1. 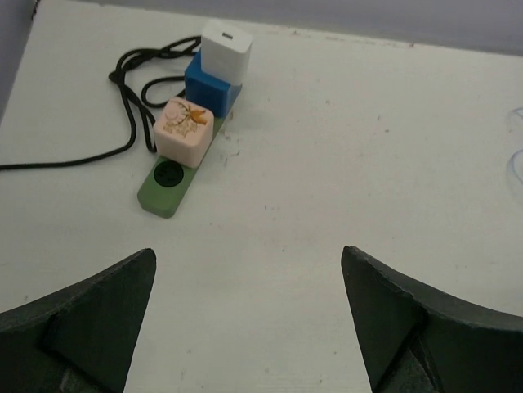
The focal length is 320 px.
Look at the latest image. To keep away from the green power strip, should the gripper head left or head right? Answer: right
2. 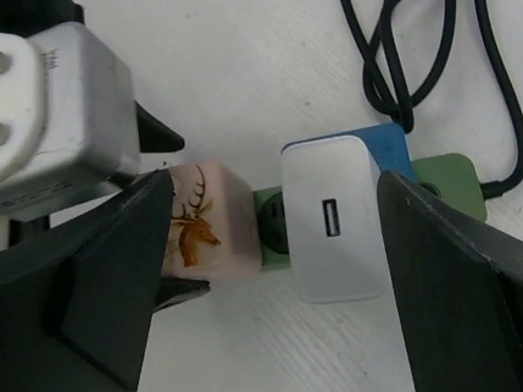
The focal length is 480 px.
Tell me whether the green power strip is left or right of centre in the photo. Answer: right
